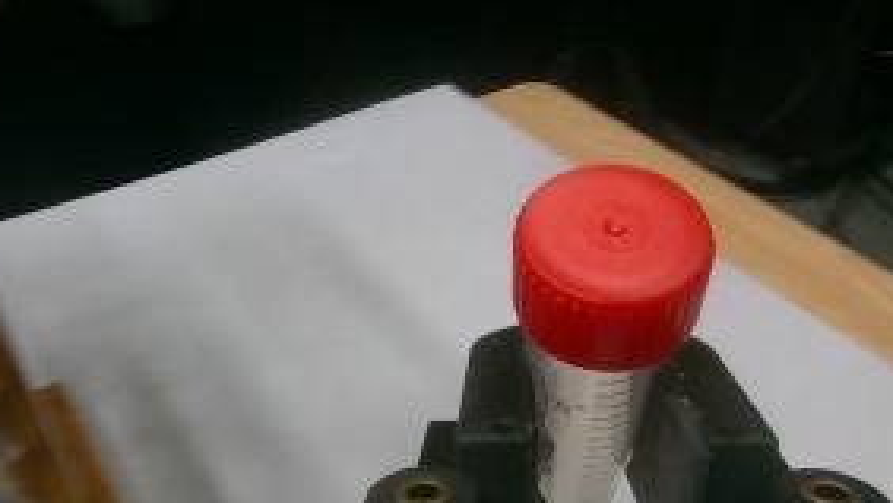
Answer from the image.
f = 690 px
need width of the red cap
About 1.7 centimetres
